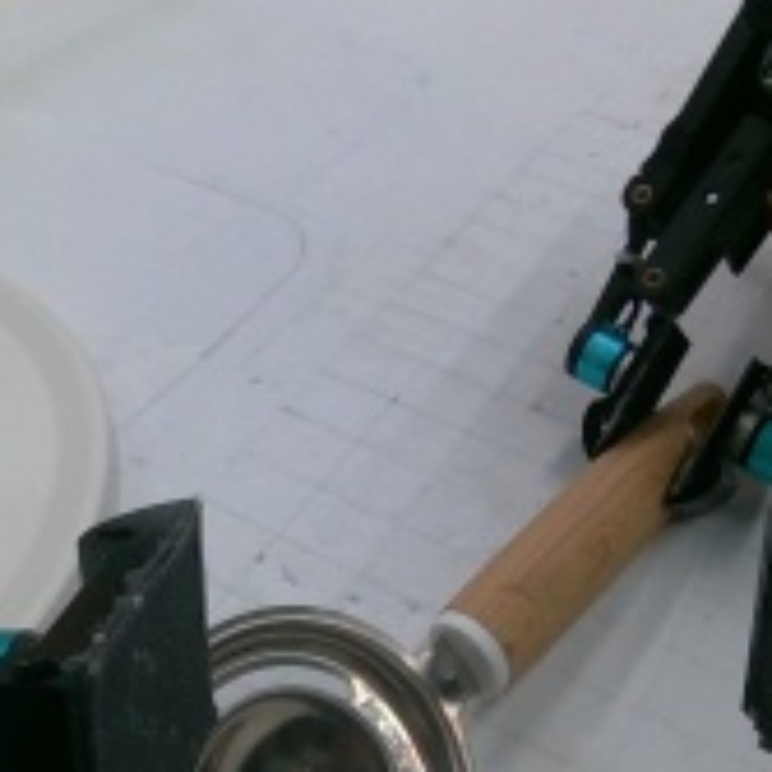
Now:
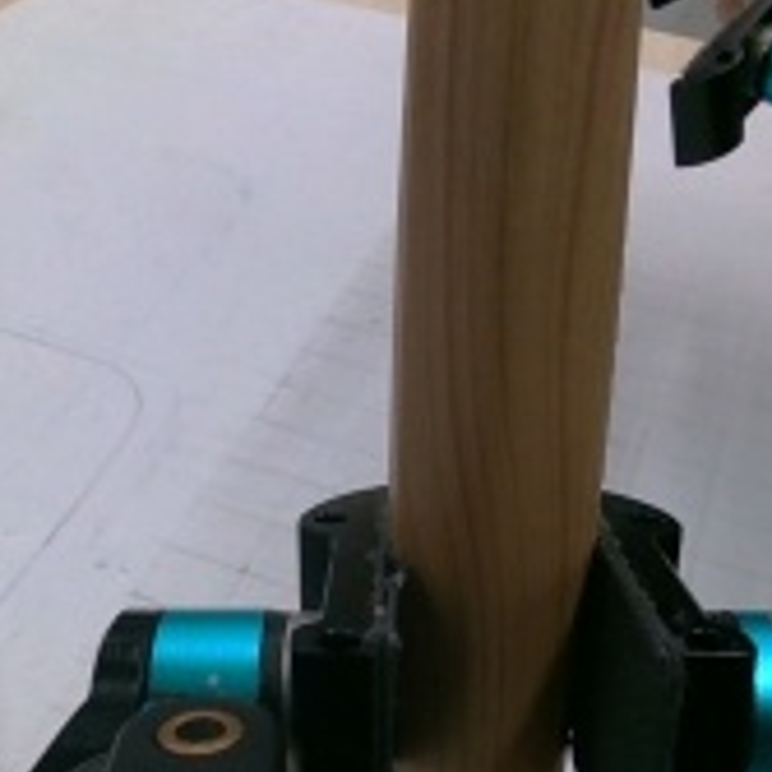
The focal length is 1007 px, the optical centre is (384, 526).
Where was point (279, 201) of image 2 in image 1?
[456, 88]
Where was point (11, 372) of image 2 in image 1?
[184, 210]
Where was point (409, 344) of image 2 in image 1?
moved
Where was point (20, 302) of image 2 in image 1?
[198, 154]
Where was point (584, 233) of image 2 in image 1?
moved
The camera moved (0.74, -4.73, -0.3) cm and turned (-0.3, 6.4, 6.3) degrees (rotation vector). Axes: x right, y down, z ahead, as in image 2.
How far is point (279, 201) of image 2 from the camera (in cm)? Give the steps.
In image 1: (456, 88)
Lens distortion: small
With the camera's turn undone = (456, 88) rotated by (0.3, -6.4, -6.3) degrees = (295, 82)
Disparity in y = 82 - 201 = -119 px
Pixels from centre = 82 - 526 = -444 px
Depth = (focal length * move down - pixels from centre * move ahead) / disparity = (1007 * (-4.73) - (-444) * (-0.3)) / (-119) = (-4763.11 - 133.2) / (-119) = -4896.31 / (-119) = 41.1 cm
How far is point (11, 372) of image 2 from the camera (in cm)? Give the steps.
In image 1: (184, 210)
Lens distortion: small
With the camera's turn undone = (184, 210) rotated by (0.3, -6.4, -6.3) degrees = (28, 225)
Disparity in y = 225 - 372 = -147 px
Pixels from centre = 225 - 526 = -301 px
Depth = (focal length * move down - pixels from centre * move ahead) / disparity = (1007 * (-4.73) - (-301) * (-0.3)) / (-147) = (-4763.11 - 90.3) / (-147) = -4853.41 / (-147) = 33.0 cm
